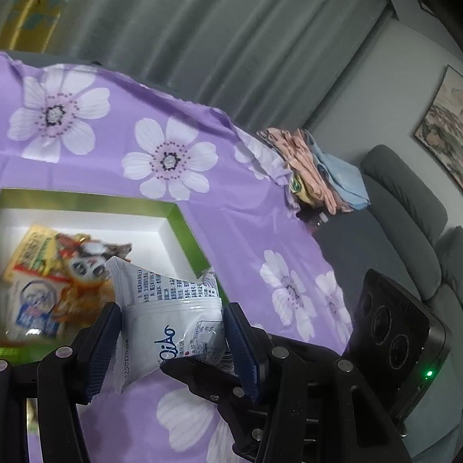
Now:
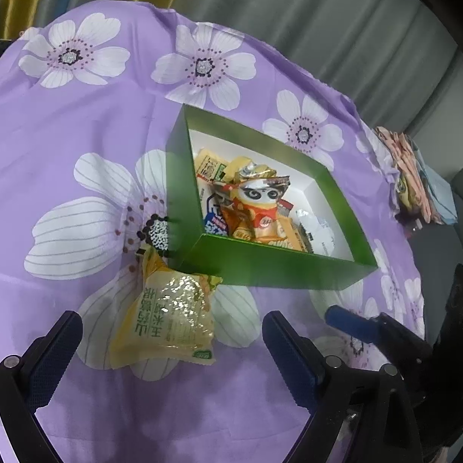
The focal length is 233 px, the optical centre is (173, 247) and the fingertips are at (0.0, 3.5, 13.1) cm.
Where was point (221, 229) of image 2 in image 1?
[35, 318]
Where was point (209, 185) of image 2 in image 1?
[28, 272]
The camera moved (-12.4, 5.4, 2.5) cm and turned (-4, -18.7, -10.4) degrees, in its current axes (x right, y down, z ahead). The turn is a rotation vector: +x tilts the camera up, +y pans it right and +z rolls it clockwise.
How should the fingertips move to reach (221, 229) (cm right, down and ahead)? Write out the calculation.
Same point in image 1: (35, 318)
Lens distortion: too large to triangulate
Depth ≈ 21.7 cm
Right of the camera ≈ 4.6 cm
Down from the camera ≈ -1.6 cm
Offset = (right, down, depth) − fingertips = (4.6, -1.6, 21.7) − (0.0, 3.5, 13.1) = (4.6, -5.1, 8.6) cm
Would the fingertips close on that exact spot? no
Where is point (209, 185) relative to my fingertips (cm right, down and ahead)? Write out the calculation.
Same point in image 1: (28, 272)
Lens distortion: too large to triangulate
Depth ≈ 22.7 cm
Right of the camera ≈ 3.7 cm
Down from the camera ≈ -6.2 cm
Offset = (right, down, depth) − fingertips = (3.7, -6.2, 22.7) − (0.0, 3.5, 13.1) = (3.7, -9.7, 9.6) cm
Would the fingertips close on that exact spot? no
